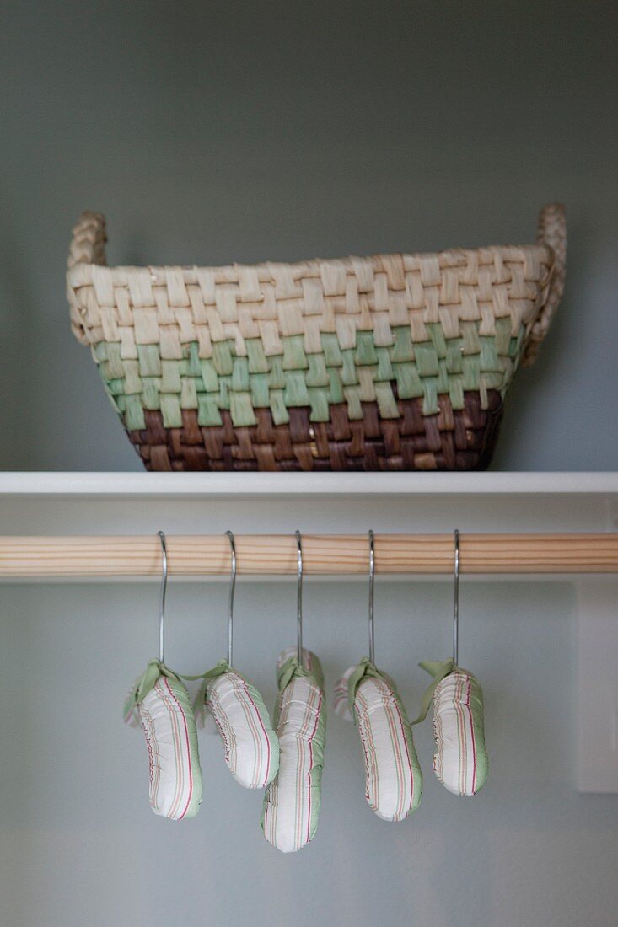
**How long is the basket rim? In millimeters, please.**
approximately 372 millimeters

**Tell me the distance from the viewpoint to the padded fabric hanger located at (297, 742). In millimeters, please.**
approximately 1013 millimeters

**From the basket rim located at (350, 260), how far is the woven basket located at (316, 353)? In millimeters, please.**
approximately 76 millimeters

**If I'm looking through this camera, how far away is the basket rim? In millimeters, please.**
approximately 1069 millimeters

